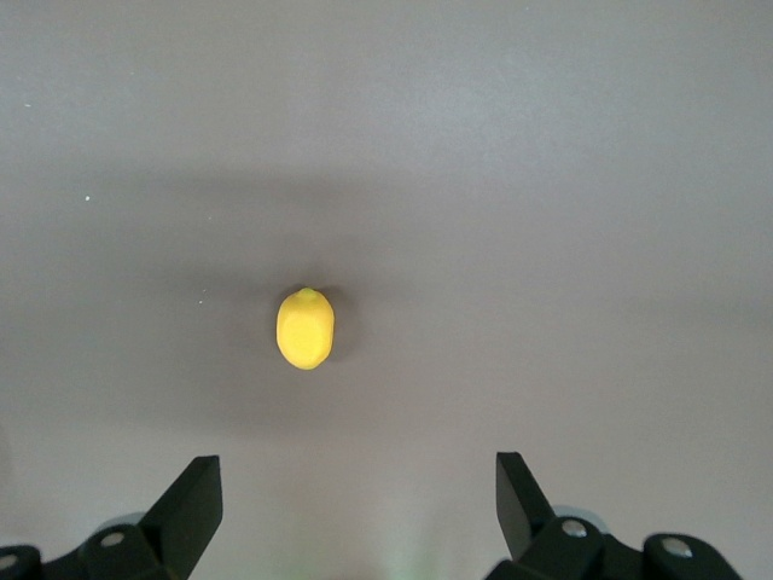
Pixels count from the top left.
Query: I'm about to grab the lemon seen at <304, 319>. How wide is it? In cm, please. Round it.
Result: 6 centimeters or so.
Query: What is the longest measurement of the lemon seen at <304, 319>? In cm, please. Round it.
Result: Somewhere around 9 centimeters.
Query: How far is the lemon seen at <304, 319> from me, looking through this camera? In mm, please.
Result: Looks like 485 millimeters.
